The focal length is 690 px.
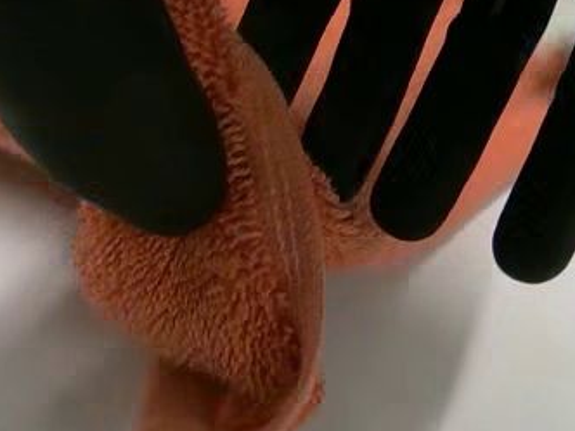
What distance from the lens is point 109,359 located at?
14.7 centimetres

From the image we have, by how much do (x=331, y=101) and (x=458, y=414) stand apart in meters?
0.085

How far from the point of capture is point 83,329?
0.150 m

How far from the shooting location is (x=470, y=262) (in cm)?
20.8

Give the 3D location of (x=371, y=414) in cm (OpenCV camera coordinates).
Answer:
(2.0, 4.7, 15.7)

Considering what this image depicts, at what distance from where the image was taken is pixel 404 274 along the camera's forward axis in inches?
7.69

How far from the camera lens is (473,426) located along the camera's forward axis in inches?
6.45

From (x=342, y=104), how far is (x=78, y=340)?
0.075 meters

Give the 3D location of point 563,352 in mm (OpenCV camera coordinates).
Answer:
(81, 40, 193)

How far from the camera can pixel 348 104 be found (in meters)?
0.133

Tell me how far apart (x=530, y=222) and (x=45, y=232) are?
0.110 m

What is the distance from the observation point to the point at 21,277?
0.155m

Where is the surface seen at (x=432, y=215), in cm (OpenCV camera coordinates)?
(2.8, 0.0, 13.2)

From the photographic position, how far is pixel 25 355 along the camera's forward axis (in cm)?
14.2

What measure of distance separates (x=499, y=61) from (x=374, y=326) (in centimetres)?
7.9

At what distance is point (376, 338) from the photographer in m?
0.175

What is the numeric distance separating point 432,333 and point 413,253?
0.090 feet
